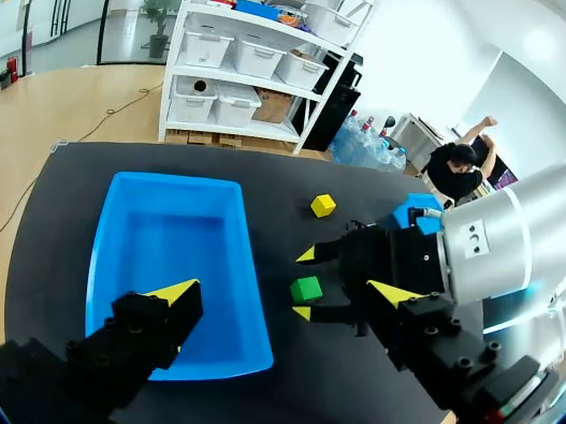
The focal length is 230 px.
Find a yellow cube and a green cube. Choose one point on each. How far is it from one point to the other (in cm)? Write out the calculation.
Yellow cube: pixel (322, 206), depth ≈ 41.0 cm
Green cube: pixel (306, 290), depth ≈ 28.1 cm
Offset across the image ≈ 11.6 cm
Depth offset = 41.0 − 28.1 = 12.9 cm
Distance = √(offset across the image² + depth offset²) = √(11.6² + 12.9²) = 17.3 cm
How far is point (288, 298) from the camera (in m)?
0.290
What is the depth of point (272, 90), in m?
1.511
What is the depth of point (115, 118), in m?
1.327
